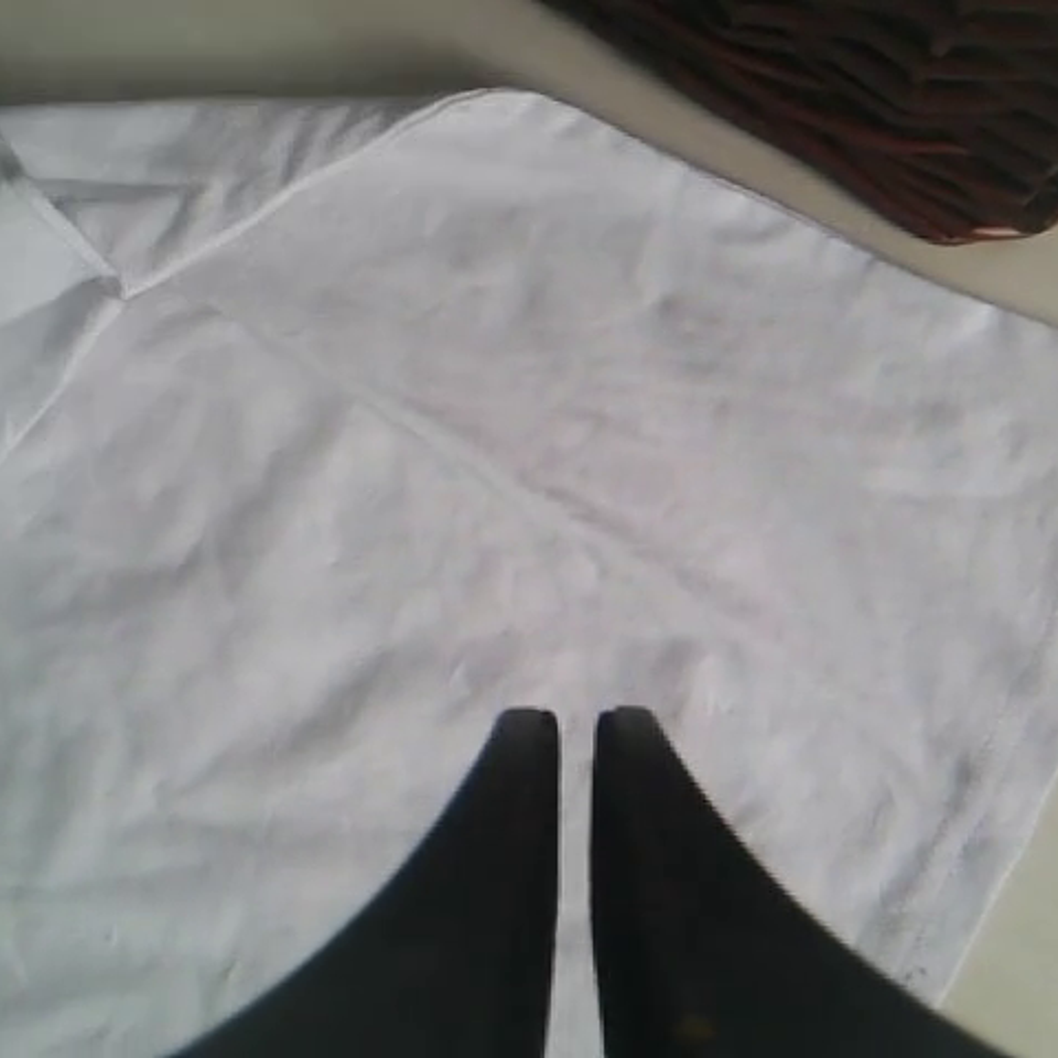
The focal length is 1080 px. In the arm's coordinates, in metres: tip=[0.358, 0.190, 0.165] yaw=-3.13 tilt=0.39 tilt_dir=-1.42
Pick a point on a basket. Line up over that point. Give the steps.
Basket: pixel (931, 87)
Going straight down, the gripper lands at: (602, 625)
Gap right in the picture ≈ 0.071 m
Gap up in the picture ≈ 0.127 m
Picture right, in the arm's axes = (cos(yaw), sin(yaw)) = (cos(-3.13), sin(-3.13)) = (-1.000, -0.012)
Picture up, in the arm's axes = (-sin(yaw), cos(yaw)) = (0.012, -1.000)
Move = gap right × picture right + gap up × picture up = 0.071 × (-1.000, -0.012) + 0.127 × (0.012, -1.000) = (-0.069, -0.128) m
Goal = tip + move = (0.358, 0.190) + (-0.069, -0.128) = (0.289, 0.062) m
Distance to move = √((-0.069)² + (-0.128)²) = 0.145 m
Lined up before the move (within 0.02 m)? 0.145 ≥ 0.02, so no
